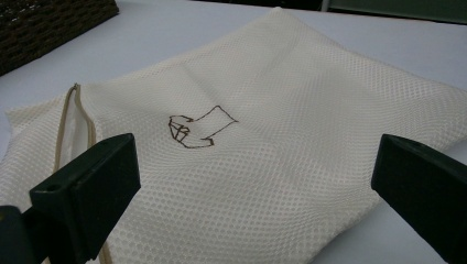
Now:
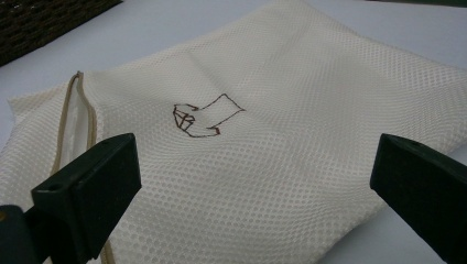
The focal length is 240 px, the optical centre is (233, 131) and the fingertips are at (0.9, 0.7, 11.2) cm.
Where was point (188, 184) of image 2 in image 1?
[184, 193]
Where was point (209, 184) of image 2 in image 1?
[204, 193]
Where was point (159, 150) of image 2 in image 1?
[155, 161]
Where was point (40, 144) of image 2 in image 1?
[38, 156]
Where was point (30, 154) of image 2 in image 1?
[29, 166]
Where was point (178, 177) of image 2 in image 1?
[174, 187]
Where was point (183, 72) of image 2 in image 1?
[178, 84]
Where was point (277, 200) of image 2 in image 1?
[268, 208]
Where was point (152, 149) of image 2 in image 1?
[149, 160]
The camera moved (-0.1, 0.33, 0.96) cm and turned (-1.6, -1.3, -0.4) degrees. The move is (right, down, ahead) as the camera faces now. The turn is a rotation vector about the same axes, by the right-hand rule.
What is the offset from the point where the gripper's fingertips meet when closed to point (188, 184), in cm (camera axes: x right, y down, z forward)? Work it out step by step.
In image 1: (184, 193)
Lens distortion: small
With the camera's turn undone = (184, 193) rotated by (1.6, 1.3, 0.4) degrees = (190, 185)
Parallax in x = 190 - 188 = 2 px, too small to triangulate
Depth ~ 15.7 cm
Right of the camera = (x - centre x) * depth / focal length = (188 - 233) * 15.7 / 240 = -2.9 cm
Down from the camera = (y - centre y) * depth / focal length = (184 - 131) * 15.7 / 240 = 3.5 cm
From the fingertips = (right, down, depth) - fingertips = (-2.9, 3.5, 15.7) - (0.9, 0.7, 11.2) = (-3.8, 2.8, 4.5) cm
Between the fingers? no
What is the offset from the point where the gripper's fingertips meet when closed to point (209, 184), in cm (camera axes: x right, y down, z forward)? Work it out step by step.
In image 1: (204, 193)
Lens distortion: small
With the camera's turn undone = (204, 193) rotated by (1.6, 1.3, 0.4) degrees = (209, 186)
Parallax in y = 186 - 184 = 2 px, too small to triangulate
Depth ~ 15.8 cm
Right of the camera = (x - centre x) * depth / focal length = (209 - 233) * 15.8 / 240 = -1.6 cm
Down from the camera = (y - centre y) * depth / focal length = (184 - 131) * 15.8 / 240 = 3.5 cm
From the fingertips = (right, down, depth) - fingertips = (-1.6, 3.5, 15.8) - (0.9, 0.7, 11.2) = (-2.5, 2.8, 4.6) cm
Between the fingers? no
